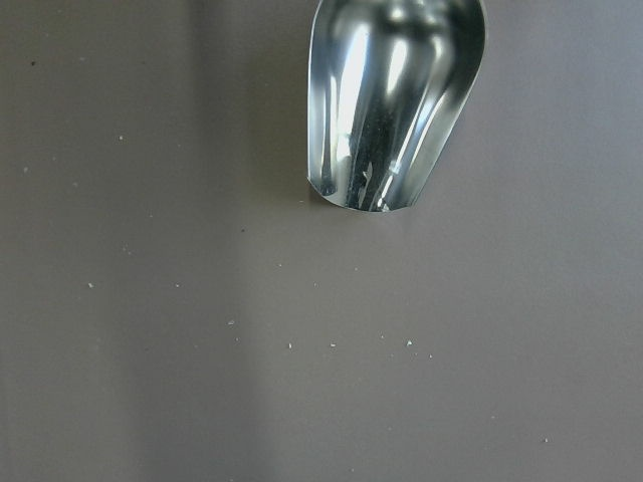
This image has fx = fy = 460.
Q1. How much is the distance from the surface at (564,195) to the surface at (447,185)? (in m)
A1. 0.077 m

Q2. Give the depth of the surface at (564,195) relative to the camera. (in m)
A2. 0.305 m

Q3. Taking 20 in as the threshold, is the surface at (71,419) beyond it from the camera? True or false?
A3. false

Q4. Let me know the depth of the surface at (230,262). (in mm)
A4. 306 mm

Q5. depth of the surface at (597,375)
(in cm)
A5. 32.0 cm

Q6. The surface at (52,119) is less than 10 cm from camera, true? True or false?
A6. false

